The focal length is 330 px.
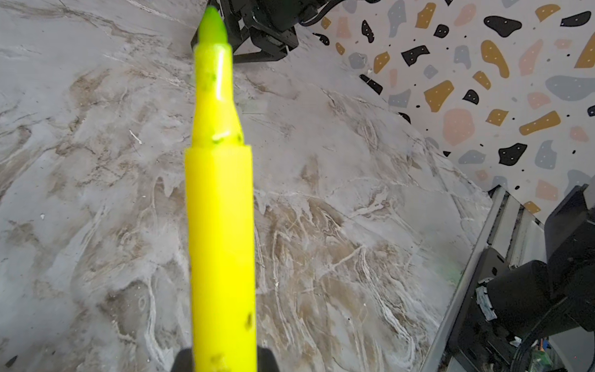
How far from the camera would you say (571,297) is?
1.126 ft

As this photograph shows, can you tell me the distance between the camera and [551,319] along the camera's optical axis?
1.205ft

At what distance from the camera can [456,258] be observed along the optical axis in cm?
45.9

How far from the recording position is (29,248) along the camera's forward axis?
19.0 centimetres

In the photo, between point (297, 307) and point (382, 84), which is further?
point (382, 84)

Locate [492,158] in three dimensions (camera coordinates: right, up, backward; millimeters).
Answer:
(332, 46, -673)

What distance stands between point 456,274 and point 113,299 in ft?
1.26

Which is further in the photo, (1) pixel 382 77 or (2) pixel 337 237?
(1) pixel 382 77

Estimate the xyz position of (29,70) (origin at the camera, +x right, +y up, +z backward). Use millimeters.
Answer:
(-249, 101, -267)

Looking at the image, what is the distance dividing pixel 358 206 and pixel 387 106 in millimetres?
290

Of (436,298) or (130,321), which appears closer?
(130,321)

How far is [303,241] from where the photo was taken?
332 millimetres

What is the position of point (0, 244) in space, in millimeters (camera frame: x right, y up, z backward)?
(-191, -36, -182)

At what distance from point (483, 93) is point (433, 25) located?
139 millimetres

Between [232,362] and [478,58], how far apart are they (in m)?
0.69

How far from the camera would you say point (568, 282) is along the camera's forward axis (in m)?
0.34

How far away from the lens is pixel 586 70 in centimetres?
58.1

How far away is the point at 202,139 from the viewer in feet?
0.20

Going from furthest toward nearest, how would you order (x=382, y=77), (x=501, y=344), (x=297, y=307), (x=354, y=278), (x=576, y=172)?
(x=382, y=77) → (x=576, y=172) → (x=501, y=344) → (x=354, y=278) → (x=297, y=307)

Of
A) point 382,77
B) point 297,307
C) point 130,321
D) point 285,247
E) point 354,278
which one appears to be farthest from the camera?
point 382,77

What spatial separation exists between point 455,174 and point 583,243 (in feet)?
0.95

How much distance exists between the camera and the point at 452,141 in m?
0.70

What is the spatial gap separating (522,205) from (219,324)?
0.73 metres
